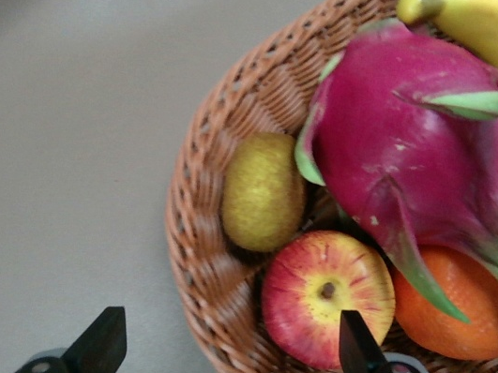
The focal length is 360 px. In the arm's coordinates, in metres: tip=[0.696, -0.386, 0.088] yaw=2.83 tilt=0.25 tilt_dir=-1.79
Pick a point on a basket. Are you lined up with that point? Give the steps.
Basket: at (264, 93)
Spot straight below the gripper: (239, 315)
Gap right in the image ≈ 0.017 m
Gap up in the image ≈ 0.130 m
Image right, in the arm's axes = (cos(yaw), sin(yaw)) = (cos(2.83), sin(2.83)) = (-0.952, 0.307)
Image up, in the arm's axes = (-sin(yaw), cos(yaw)) = (-0.307, -0.952)
Move = gap right × image right + gap up × image up = 0.017 × (-0.952, 0.307) + 0.130 × (-0.307, -0.952) = (-0.056, -0.119) m
New position = tip + move = (0.696, -0.386) + (-0.056, -0.119) = (0.640, -0.505) m
Length of the move = √((-0.056)² + (-0.119)²) = 0.132 m
Lined up (within 0.02 m)? 0.132 ≥ 0.02, so no
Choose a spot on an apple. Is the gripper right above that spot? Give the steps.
Apple: at (324, 274)
Spot straight below the gripper: (239, 315)
Gap right in the image ≈ 0.045 m
Gap up in the image ≈ 0.023 m
Image right, in the arm's axes = (cos(yaw), sin(yaw)) = (cos(2.83), sin(2.83)) = (-0.952, 0.307)
Image up, in the arm's axes = (-sin(yaw), cos(yaw)) = (-0.307, -0.952)
Move = gap right × image right + gap up × image up = 0.045 × (-0.952, 0.307) + 0.023 × (-0.307, -0.952) = (-0.050, -0.008) m
New position = tip + move = (0.696, -0.386) + (-0.050, -0.008) = (0.646, -0.394) m
Length of the move = √((-0.050)² + (-0.008)²) = 0.051 m
Lined up (within 0.02 m)? 0.051 ≥ 0.02, so no
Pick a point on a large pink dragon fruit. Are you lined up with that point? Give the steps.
Large pink dragon fruit: at (408, 138)
Spot straight below the gripper: (239, 315)
Gap right in the image ≈ 0.080 m
Gap up in the image ≈ 0.082 m
Image right, in the arm's axes = (cos(yaw), sin(yaw)) = (cos(2.83), sin(2.83)) = (-0.952, 0.307)
Image up, in the arm's axes = (-sin(yaw), cos(yaw)) = (-0.307, -0.952)
Move = gap right × image right + gap up × image up = 0.080 × (-0.952, 0.307) + 0.082 × (-0.307, -0.952) = (-0.101, -0.054) m
New position = tip + move = (0.696, -0.386) + (-0.101, -0.054) = (0.595, -0.440) m
Length of the move = √((-0.101)² + (-0.054)²) = 0.115 m
Lined up (within 0.02 m)? 0.115 ≥ 0.02, so no
